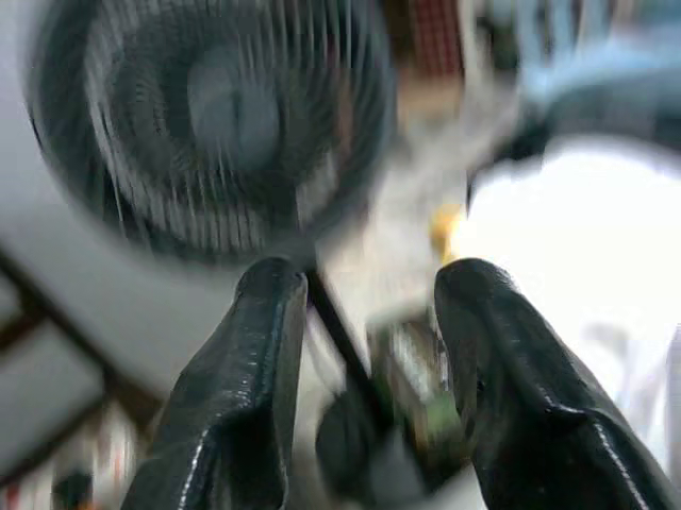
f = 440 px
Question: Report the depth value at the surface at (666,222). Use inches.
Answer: 9.0 inches

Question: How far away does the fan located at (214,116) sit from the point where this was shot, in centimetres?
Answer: 32.7 centimetres

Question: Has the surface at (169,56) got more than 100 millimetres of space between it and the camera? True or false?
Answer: true

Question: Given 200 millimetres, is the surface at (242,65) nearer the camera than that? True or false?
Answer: false

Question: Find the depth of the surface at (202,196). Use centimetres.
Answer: 35.2 centimetres

